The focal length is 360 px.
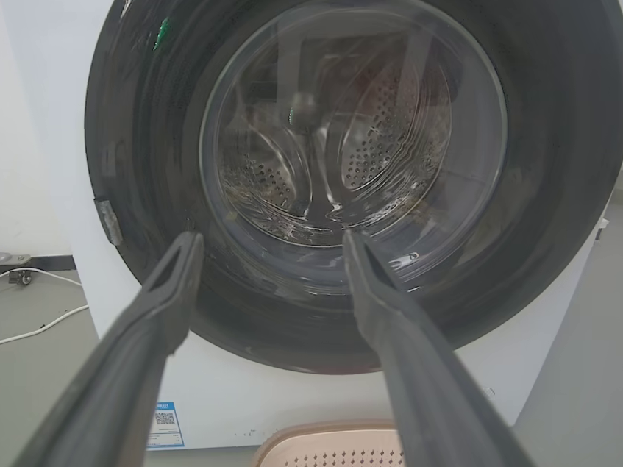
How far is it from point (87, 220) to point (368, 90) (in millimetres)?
324

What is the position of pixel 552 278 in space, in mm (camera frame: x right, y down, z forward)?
(255, 47, 405)

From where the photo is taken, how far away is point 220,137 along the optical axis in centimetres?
36.2

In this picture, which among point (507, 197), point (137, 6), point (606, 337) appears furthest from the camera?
point (606, 337)

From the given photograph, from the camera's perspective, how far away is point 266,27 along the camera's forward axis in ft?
1.00

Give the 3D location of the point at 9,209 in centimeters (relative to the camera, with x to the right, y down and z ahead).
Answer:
(-84.3, -6.4, 92.6)

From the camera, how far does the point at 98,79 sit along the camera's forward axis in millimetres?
281

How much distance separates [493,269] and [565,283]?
145 millimetres

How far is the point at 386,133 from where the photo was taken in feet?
1.34

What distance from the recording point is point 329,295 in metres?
0.44

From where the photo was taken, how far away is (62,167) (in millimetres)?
333

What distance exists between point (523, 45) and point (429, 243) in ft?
0.73

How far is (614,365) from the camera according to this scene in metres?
0.78

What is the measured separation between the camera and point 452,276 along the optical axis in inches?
16.51

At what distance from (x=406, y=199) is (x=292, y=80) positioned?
0.661ft

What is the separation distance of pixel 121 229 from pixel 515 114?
391 millimetres

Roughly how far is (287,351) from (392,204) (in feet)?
0.71

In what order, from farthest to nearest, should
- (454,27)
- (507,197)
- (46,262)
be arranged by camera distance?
(46,262) → (507,197) → (454,27)

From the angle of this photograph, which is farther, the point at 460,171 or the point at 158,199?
the point at 460,171

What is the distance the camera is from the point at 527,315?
49.9 cm

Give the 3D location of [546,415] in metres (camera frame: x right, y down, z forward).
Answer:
(0.414, 0.324, 0.676)

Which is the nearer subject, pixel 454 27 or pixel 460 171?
pixel 454 27

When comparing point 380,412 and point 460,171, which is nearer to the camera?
point 460,171
